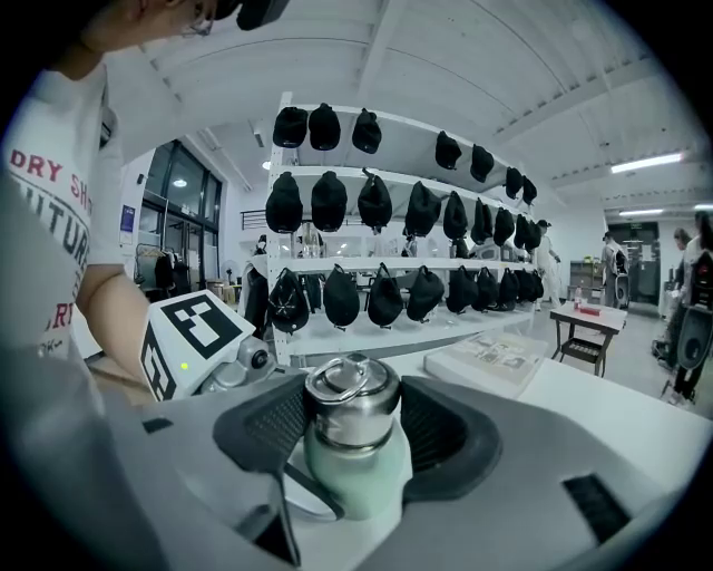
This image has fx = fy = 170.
Say how far the spot at pixel (465, 225) is from the spot at pixel (326, 329). (Unit: centimeters) Just the number. 90.2
Tell me if the spot at pixel (505, 347) is farther away than the spot at pixel (394, 183). no
Which is the far one, the spot at pixel (465, 225) or the spot at pixel (494, 339)? spot at pixel (465, 225)
For this image, determine the depth of the spot at pixel (326, 329). (Unit: centimeters) Just the number. 86.1
Of the spot at pixel (363, 163) and the spot at pixel (247, 170), which lies nearer to the camera? spot at pixel (363, 163)
